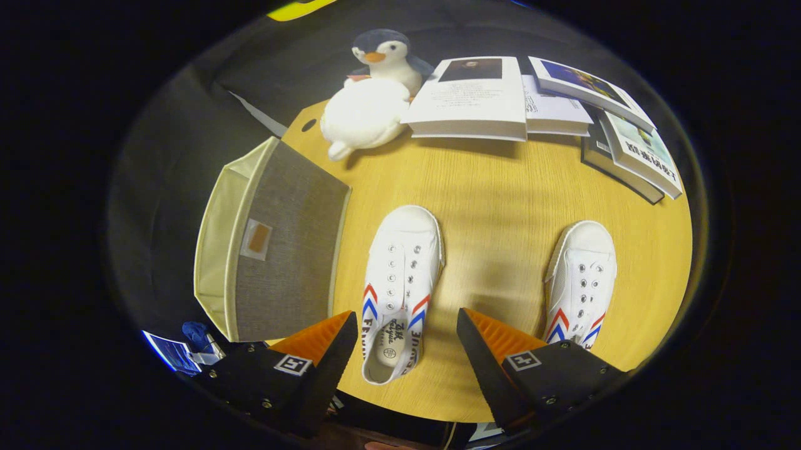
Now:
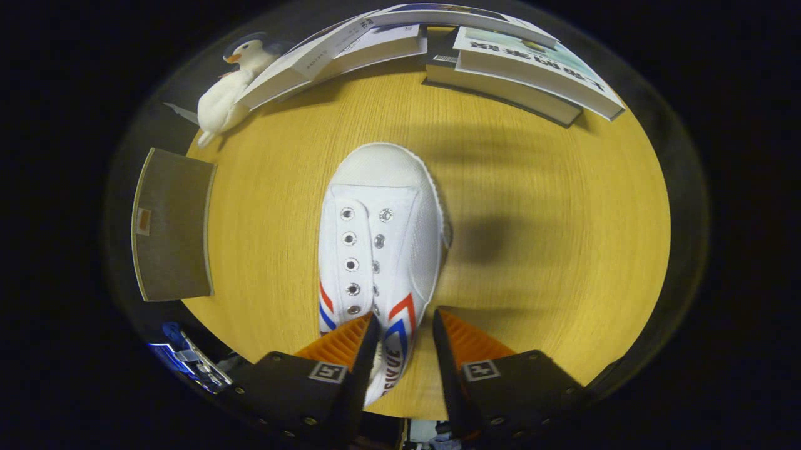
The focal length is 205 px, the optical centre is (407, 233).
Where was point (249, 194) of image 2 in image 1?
hidden
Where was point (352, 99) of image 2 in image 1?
[535, 163]
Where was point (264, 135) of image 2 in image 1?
[436, 172]
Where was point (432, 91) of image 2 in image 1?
[589, 172]
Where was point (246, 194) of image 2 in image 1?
hidden
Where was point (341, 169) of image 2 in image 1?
[573, 237]
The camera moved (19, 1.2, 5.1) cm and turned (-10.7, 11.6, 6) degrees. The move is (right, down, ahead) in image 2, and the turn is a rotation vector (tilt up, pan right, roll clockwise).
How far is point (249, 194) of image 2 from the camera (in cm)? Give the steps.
Match in image 1: hidden, so can't triangulate
Depth ≈ 21.9 cm
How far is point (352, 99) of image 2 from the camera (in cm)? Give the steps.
Match in image 1: (535, 163)
Lens distortion: too large to triangulate
Depth ≈ 19.5 cm
